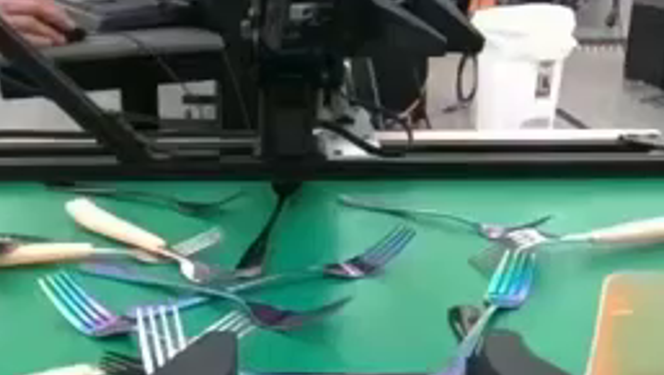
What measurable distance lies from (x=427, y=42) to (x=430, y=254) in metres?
0.155

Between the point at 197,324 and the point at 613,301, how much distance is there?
24.2cm

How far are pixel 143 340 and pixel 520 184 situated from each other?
0.421 metres

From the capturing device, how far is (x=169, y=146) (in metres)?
0.830

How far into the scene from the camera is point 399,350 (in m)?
0.477

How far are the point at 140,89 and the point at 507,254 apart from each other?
29.97 inches

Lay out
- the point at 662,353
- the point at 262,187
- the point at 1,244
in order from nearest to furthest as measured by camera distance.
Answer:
the point at 662,353, the point at 1,244, the point at 262,187

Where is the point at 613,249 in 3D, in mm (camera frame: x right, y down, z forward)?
(206, 46, 631)

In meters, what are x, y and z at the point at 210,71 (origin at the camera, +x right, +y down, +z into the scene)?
(-0.181, -0.170, 1.237)

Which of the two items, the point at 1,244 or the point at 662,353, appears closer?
the point at 662,353

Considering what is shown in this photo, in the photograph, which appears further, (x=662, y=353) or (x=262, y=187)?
(x=262, y=187)

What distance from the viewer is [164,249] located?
61.2 cm

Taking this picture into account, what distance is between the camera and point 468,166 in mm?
817

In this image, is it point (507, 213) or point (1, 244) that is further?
point (507, 213)

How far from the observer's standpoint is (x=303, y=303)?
0.537 metres

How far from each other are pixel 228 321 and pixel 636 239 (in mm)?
318

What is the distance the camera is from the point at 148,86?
48.26 inches

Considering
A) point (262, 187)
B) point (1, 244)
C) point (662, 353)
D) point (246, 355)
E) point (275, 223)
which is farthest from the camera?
point (262, 187)

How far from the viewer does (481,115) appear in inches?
163.23

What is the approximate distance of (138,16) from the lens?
1.308 metres

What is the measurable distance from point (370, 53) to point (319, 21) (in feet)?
0.137

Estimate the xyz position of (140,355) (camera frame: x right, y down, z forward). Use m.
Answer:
(-0.109, 0.095, 0.465)

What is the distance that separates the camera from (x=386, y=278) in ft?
1.882
